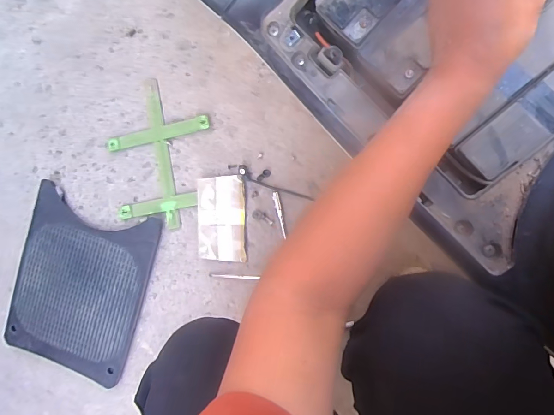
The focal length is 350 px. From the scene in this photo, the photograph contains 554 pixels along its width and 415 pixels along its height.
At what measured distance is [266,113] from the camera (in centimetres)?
71.8

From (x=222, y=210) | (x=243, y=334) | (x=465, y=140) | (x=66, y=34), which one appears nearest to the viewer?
(x=243, y=334)

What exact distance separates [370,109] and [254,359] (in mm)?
299

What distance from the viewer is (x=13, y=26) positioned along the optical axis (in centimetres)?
80.4

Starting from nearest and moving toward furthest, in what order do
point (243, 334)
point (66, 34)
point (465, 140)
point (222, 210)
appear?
point (243, 334), point (465, 140), point (222, 210), point (66, 34)

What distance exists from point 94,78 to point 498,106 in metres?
0.79

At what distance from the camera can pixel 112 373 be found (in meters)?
0.74

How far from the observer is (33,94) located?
2.681 feet

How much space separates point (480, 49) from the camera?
0.25 meters

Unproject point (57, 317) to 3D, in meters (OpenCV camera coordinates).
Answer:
(-0.474, 0.238, 0.775)

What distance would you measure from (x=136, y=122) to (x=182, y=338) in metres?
0.50

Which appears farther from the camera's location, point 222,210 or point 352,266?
point 222,210

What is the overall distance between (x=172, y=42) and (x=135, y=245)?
1.436 ft

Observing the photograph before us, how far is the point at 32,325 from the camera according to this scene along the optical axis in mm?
786

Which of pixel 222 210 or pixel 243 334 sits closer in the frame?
pixel 243 334

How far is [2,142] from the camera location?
2.769ft

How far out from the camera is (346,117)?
411mm

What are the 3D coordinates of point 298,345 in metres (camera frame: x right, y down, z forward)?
(0.016, 0.098, 0.246)

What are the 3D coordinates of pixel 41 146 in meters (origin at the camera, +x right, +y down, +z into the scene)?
(-0.517, -0.134, 0.789)

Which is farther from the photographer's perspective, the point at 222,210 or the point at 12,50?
the point at 12,50

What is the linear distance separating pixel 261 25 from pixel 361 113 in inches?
6.23

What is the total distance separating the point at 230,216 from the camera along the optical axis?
2.380 feet

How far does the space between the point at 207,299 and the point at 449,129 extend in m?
0.61
